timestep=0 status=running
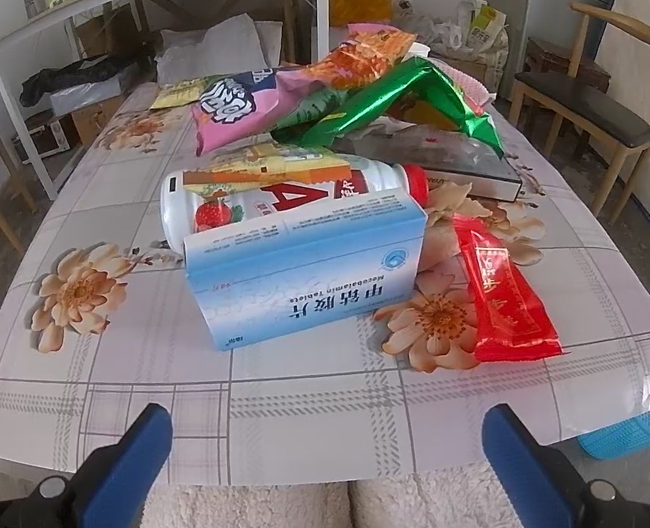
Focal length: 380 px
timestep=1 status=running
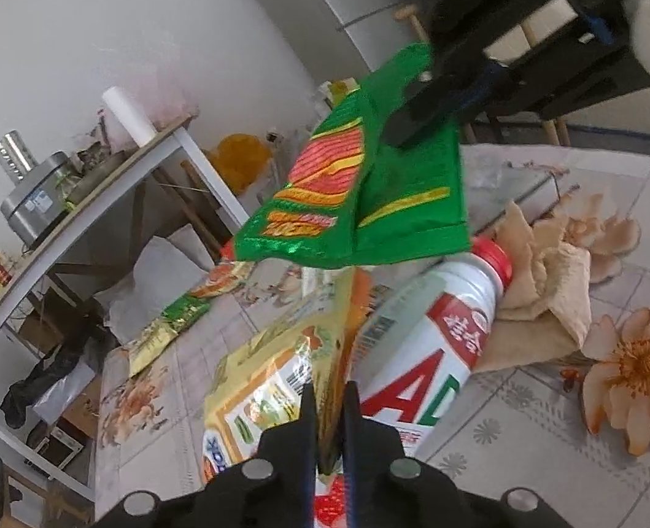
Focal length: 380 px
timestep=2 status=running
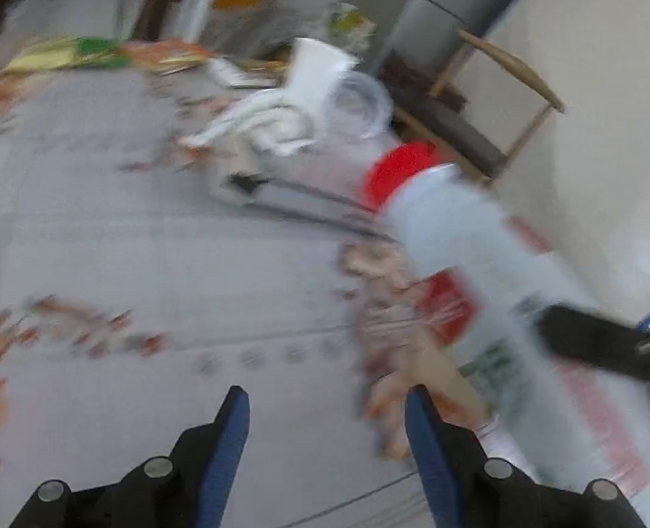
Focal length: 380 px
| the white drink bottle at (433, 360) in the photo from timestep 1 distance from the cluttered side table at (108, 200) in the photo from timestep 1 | 902 mm. |
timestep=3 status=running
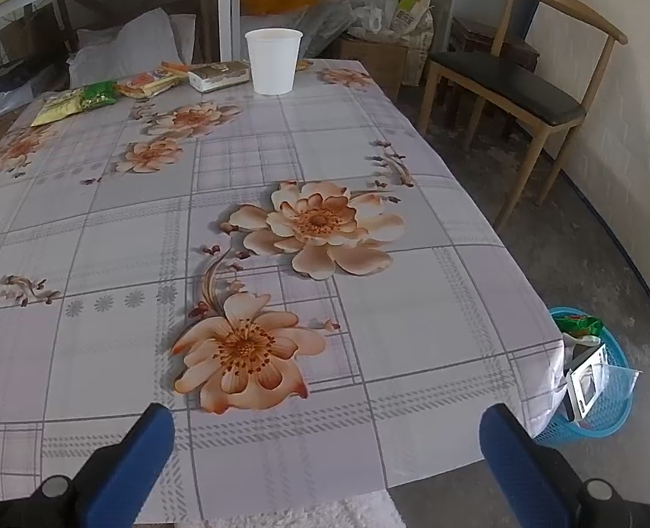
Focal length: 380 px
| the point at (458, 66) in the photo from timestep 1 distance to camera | 119 mm. |
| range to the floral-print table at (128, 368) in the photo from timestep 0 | 216 mm. |
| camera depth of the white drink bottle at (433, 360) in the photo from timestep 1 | 161 mm. |
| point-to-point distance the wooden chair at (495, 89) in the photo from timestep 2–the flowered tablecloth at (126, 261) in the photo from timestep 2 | 1799 mm. |
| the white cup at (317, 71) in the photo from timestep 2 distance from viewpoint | 413 mm. |
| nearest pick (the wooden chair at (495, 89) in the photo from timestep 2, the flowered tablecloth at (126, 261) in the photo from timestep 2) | The flowered tablecloth. |
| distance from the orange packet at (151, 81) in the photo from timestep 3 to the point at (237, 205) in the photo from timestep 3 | 327 mm. |
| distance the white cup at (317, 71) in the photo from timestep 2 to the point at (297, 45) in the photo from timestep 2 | 43 mm. |
